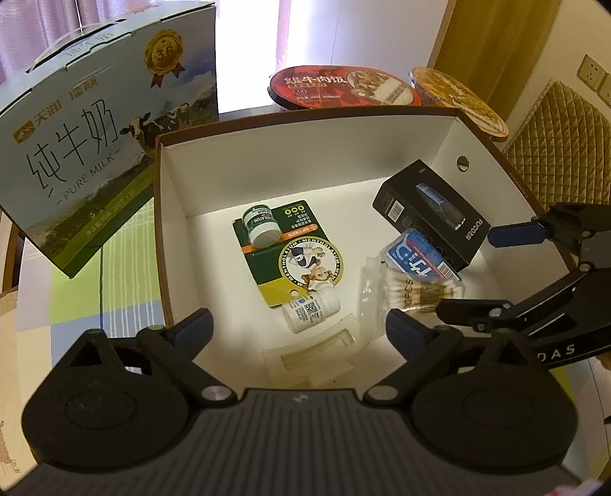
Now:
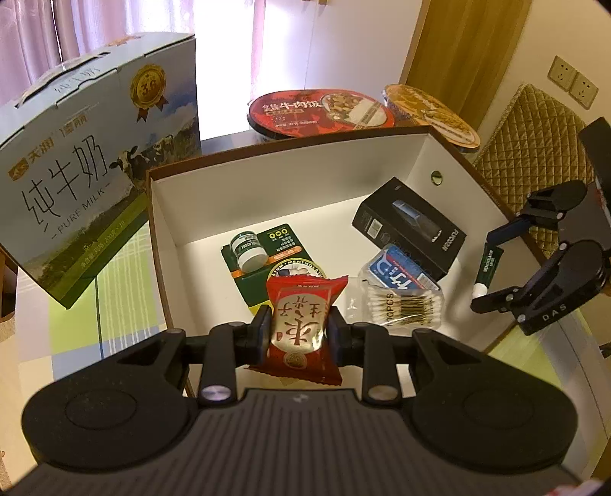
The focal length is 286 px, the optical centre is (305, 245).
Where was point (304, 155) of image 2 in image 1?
[326, 128]
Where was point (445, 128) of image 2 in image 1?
[473, 114]
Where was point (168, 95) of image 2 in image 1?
[185, 63]
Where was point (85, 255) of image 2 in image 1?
[91, 223]
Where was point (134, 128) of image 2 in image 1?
[148, 93]
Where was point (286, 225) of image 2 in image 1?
[304, 202]
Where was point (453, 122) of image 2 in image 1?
[482, 110]
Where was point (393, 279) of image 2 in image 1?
[413, 265]
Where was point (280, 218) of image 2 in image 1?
[297, 194]
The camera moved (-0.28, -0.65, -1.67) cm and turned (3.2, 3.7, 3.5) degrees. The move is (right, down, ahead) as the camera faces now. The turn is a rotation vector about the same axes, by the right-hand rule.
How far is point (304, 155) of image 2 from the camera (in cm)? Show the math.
Match in image 1: (326, 128)
Lens distortion: too large to triangulate
Estimated depth ≈ 27.5 cm
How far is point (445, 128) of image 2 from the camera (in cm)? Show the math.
Match in image 1: (473, 114)
Lens distortion: too large to triangulate
Estimated depth ≈ 38.1 cm
